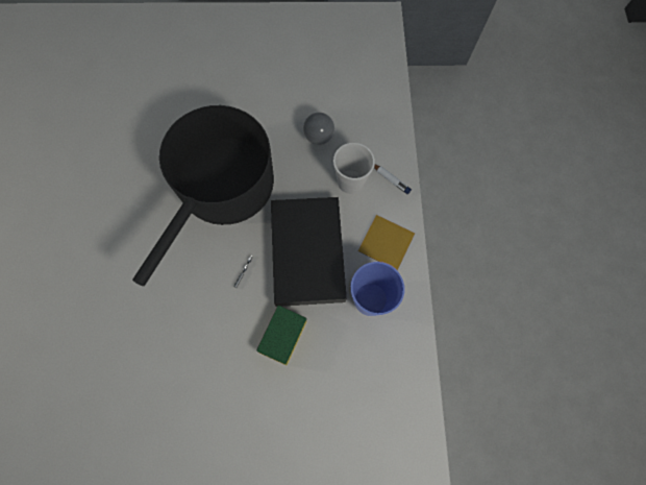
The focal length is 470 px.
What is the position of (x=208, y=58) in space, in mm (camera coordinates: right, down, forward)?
(-254, -409, 1044)

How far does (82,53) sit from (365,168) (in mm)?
683

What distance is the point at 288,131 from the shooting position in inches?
39.04

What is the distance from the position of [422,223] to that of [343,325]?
26.0 cm

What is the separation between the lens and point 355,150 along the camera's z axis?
2.960ft

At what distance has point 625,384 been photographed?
1.733 meters

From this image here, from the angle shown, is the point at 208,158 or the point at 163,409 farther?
the point at 208,158

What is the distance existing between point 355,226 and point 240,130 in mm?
303

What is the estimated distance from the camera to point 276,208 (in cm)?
89.8

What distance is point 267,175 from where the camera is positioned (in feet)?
2.808

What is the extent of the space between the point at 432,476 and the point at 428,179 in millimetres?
1379

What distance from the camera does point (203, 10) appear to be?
3.556ft

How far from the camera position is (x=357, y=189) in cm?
92.9

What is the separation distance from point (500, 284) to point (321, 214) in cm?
120.1

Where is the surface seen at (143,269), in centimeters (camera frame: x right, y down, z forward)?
(-28.7, 4.3, 74.8)

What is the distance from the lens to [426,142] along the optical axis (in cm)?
202.9

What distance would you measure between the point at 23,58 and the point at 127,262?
21.32 inches

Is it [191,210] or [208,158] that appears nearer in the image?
[191,210]

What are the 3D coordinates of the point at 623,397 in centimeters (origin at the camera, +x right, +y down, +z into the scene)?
(111.6, 57.6, 171.8)

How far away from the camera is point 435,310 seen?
1.804 metres
